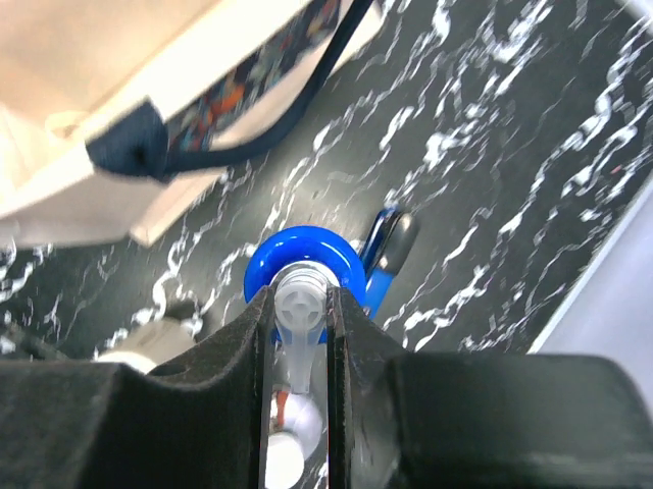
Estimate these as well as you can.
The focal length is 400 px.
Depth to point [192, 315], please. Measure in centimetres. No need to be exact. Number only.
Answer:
42
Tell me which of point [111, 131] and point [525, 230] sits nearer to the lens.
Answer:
point [111, 131]
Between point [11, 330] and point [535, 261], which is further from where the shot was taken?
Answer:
point [535, 261]
